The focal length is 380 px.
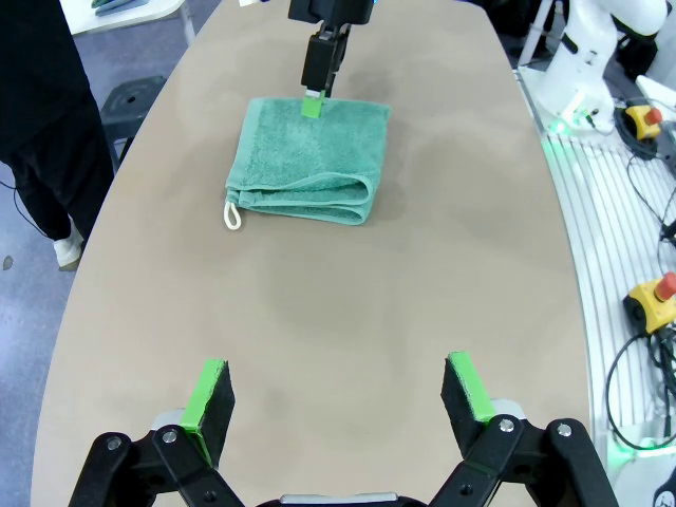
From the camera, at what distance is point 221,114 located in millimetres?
511

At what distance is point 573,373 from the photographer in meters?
0.342

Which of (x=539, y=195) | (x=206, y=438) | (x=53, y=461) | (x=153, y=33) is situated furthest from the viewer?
(x=153, y=33)

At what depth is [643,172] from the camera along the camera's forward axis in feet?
2.202

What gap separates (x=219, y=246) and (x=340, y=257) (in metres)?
0.134

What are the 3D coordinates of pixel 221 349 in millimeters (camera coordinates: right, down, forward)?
(-112, 87, 358)

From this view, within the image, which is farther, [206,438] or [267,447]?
[267,447]

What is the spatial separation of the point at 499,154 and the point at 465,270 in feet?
0.633

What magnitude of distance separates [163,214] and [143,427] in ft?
0.808

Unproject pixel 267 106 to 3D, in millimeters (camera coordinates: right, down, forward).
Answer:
(-90, -202, 470)

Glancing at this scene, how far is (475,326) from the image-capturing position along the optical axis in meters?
0.369

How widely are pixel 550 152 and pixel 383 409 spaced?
24.76 inches

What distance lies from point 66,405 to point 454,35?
843mm

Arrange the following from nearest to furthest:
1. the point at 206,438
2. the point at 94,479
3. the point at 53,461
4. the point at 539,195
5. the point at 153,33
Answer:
the point at 94,479 < the point at 206,438 < the point at 53,461 < the point at 539,195 < the point at 153,33

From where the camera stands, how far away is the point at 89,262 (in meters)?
0.402

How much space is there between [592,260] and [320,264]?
1.596 ft

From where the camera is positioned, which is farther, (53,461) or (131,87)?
(131,87)

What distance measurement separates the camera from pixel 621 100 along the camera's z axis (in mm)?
772

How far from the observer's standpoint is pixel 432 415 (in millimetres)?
330

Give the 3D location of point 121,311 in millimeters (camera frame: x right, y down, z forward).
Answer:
(-234, 56, 373)

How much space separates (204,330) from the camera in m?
0.367

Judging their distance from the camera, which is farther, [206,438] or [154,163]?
[154,163]

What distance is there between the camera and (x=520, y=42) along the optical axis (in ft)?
6.738
